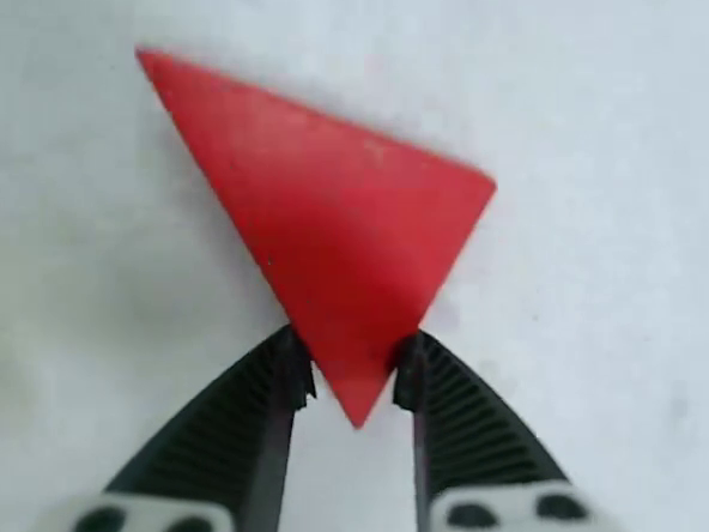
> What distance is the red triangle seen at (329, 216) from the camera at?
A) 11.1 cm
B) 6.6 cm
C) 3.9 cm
A)
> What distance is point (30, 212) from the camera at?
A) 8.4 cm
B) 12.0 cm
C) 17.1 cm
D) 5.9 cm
B)
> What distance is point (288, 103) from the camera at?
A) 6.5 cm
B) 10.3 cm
B)
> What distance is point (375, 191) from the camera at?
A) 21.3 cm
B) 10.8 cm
B)
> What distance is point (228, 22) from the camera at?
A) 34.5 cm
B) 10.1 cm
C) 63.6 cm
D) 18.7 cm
B)
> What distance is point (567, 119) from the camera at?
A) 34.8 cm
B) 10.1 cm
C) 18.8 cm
B)
